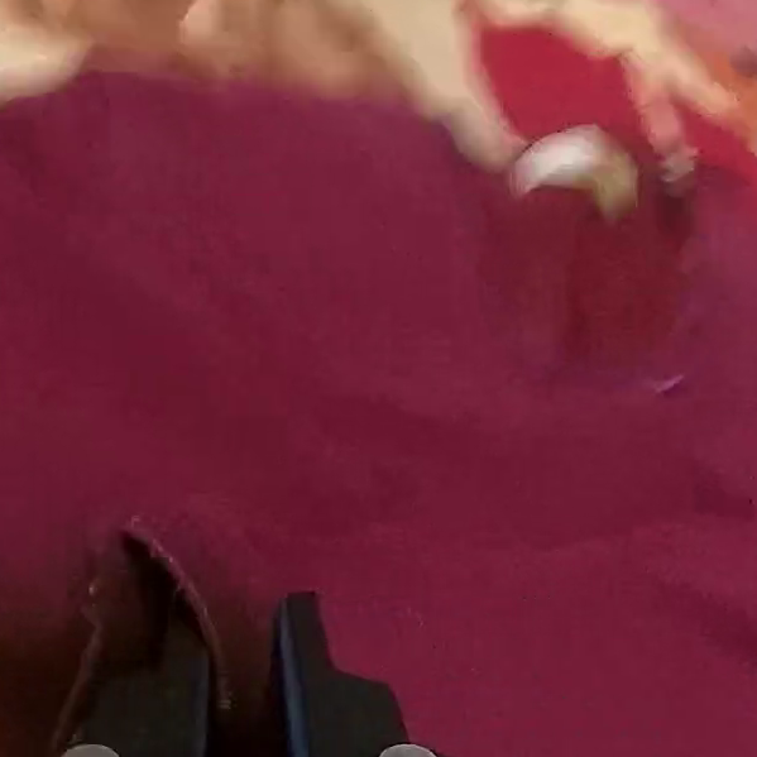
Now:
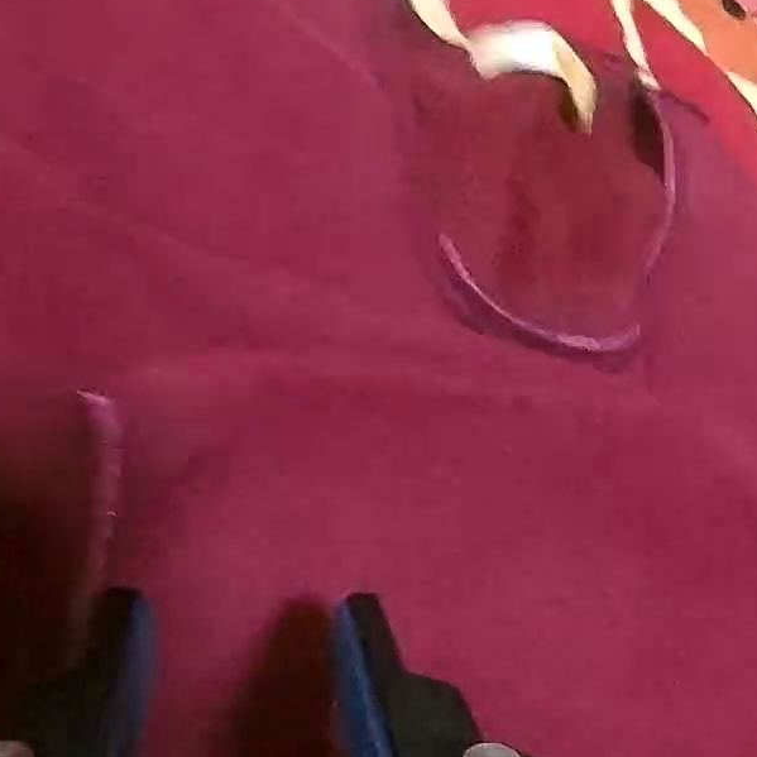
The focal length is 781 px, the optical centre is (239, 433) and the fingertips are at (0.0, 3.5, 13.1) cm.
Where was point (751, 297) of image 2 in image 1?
out of view
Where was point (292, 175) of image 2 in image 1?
[398, 295]
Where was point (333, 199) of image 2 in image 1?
[425, 311]
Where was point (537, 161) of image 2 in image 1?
[594, 252]
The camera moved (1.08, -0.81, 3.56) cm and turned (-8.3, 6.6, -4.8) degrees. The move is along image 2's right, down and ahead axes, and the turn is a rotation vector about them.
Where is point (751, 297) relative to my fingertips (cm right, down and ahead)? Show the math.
Same point in image 1: out of view, so can't triangulate
Estimated depth ≈ 19.6 cm
Right of the camera ≈ 15.4 cm
Down from the camera ≈ -4.1 cm
Offset = (right, down, depth) - fingertips = (15.4, -4.1, 19.6) - (0.0, 3.5, 13.1) = (15.4, -7.6, 6.5) cm
Between the fingers? no
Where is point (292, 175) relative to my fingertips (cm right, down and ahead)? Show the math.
Same point in image 1: (398, 295)
Lens distortion: too large to triangulate
Estimated depth ≈ 14.9 cm
Right of the camera ≈ 1.1 cm
Down from the camera ≈ -5.1 cm
Offset = (right, down, depth) - fingertips = (1.1, -5.1, 14.9) - (0.0, 3.5, 13.1) = (1.1, -8.6, 1.8) cm
Between the fingers? no
